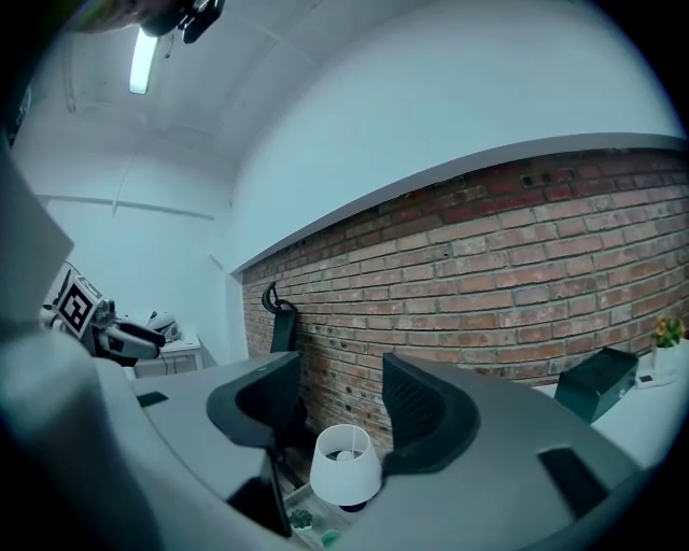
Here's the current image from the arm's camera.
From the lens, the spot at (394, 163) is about 47.5 cm away.
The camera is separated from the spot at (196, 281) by 147.8 cm.
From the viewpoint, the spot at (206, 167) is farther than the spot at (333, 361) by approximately 83.9 cm.
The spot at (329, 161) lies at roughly 67.5 cm from the camera.
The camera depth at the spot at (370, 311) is 67.7 cm.
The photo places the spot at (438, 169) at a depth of 40.4 cm.
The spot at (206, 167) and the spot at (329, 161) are 228.8 cm apart.
